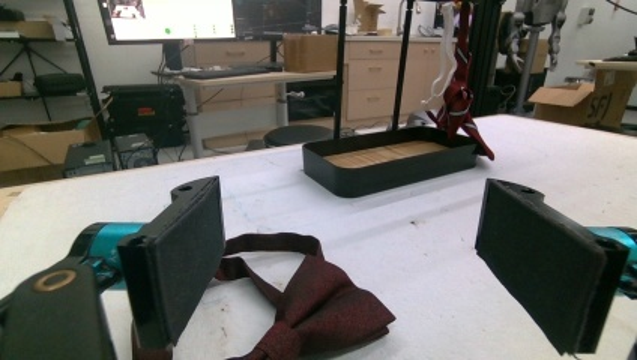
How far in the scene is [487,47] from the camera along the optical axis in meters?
2.048

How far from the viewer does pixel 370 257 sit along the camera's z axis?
0.224m

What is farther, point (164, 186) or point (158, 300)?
point (164, 186)

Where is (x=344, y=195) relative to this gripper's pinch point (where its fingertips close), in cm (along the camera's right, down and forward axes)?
(1.5, 0.7, 19.7)

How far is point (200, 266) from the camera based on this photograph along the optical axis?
82 millimetres

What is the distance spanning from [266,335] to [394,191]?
8.67 inches

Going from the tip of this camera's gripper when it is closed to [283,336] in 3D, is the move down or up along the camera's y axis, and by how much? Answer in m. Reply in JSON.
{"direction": "down", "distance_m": 0.057}

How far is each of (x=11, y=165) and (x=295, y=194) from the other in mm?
2416

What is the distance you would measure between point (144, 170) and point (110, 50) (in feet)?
9.043

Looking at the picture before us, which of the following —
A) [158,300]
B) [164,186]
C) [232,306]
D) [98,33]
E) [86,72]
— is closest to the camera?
[158,300]

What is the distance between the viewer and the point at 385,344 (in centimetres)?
15.9

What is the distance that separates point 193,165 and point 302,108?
251.7 centimetres

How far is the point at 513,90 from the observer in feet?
10.889

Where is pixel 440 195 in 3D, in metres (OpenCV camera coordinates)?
(0.118, 0.015, 0.315)

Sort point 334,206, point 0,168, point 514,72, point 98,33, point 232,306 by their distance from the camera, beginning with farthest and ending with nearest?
point 514,72 → point 98,33 → point 0,168 → point 334,206 → point 232,306

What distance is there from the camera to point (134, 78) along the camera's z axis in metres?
2.651

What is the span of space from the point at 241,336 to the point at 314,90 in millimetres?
2800

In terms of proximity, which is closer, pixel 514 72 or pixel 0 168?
pixel 0 168

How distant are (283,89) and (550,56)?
114.36 inches

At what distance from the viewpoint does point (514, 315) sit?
175 mm

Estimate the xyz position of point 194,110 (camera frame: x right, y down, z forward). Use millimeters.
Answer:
(-647, -364, 1694)

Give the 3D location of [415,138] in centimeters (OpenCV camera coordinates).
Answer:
(13.3, -5.7, 44.9)

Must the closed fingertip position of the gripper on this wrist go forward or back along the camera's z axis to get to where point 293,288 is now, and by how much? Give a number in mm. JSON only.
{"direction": "forward", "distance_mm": 47}

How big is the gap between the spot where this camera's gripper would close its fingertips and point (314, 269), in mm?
75

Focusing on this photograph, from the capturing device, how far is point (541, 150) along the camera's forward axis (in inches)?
17.48

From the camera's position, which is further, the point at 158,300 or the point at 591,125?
the point at 591,125

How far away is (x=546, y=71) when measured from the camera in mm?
3459
